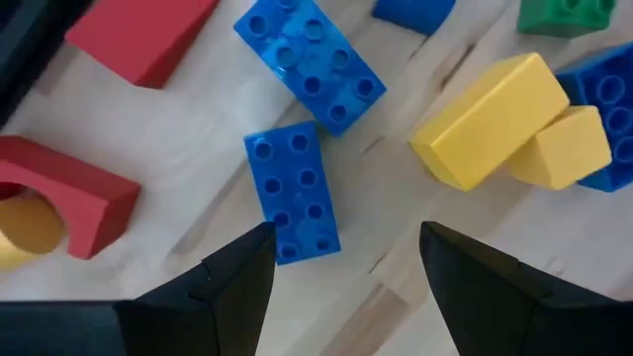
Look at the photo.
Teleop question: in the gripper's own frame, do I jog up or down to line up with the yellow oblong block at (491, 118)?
In gripper coordinates, pointing straight at the yellow oblong block at (491, 118) requires the gripper to move up.

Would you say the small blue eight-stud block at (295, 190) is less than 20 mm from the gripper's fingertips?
no

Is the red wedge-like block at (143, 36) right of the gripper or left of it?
Left, that's it.

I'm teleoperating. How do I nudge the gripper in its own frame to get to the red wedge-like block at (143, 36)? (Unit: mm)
In the end effector's frame, the offset from the fingertips to the red wedge-like block at (143, 36) is 81 mm left, 67 mm up and 44 mm forward.

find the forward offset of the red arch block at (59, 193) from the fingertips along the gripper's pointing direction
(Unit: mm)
21 mm or so.

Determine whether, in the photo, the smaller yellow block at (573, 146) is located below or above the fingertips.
In the photo, the smaller yellow block at (573, 146) is above the fingertips.

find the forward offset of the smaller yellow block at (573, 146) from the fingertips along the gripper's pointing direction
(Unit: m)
Roughly 0.046 m.

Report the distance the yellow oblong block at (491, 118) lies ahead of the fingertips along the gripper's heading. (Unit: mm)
That'd be 43 mm.

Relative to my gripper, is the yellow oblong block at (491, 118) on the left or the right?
That's right.

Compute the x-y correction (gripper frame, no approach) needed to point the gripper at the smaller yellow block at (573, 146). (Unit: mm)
It's 106 mm right and 20 mm up in the gripper's frame.

